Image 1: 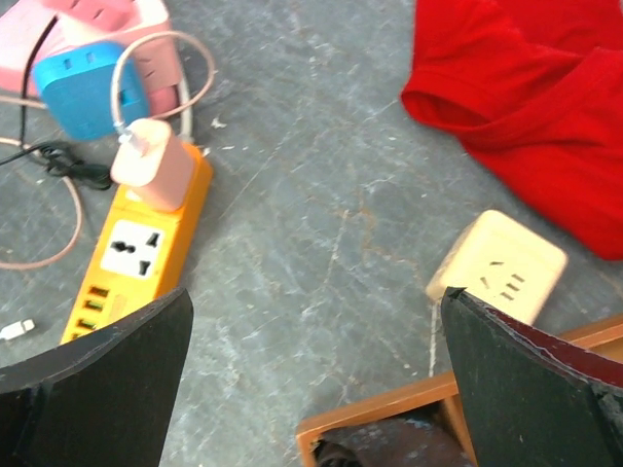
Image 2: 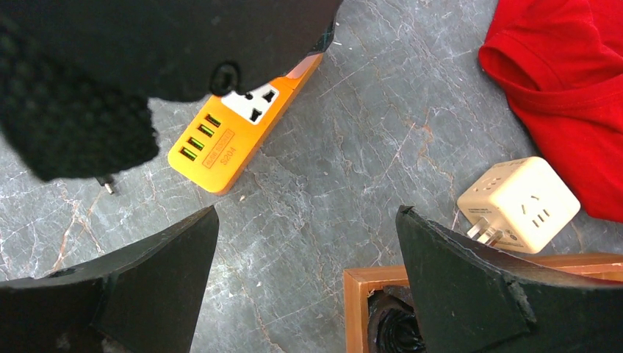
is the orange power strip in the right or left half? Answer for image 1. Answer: left
